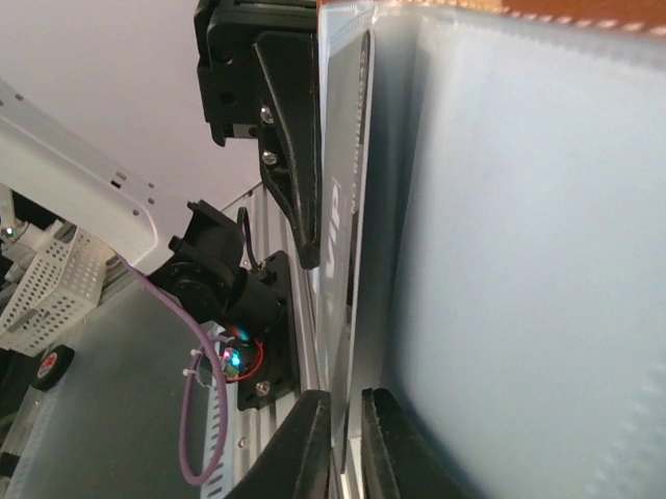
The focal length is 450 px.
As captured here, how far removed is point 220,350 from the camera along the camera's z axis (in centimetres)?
48.2

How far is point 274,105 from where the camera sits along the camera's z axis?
149mm

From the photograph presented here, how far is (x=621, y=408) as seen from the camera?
5.1 centimetres

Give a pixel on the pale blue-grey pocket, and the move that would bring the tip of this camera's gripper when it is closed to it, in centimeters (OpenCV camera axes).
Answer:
(577, 260), offset (2.6, -3.3, -4.0)

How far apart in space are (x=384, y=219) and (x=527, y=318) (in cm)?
3.8

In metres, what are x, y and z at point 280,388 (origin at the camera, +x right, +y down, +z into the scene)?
(-0.049, 0.129, 0.414)

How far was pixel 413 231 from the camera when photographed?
0.289 feet

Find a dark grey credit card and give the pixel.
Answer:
[342,208]

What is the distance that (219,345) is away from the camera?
0.489 meters

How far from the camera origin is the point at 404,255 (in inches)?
3.63

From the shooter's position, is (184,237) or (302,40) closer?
(302,40)

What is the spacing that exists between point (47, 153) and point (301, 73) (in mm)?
266

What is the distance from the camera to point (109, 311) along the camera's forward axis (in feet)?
2.580

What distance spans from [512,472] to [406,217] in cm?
4.8

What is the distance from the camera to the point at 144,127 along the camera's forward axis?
0.660m

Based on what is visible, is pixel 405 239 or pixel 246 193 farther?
pixel 246 193

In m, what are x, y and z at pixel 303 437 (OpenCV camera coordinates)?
(-0.005, 0.029, 0.070)

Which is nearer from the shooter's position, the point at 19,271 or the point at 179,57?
the point at 179,57

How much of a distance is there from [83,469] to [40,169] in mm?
394
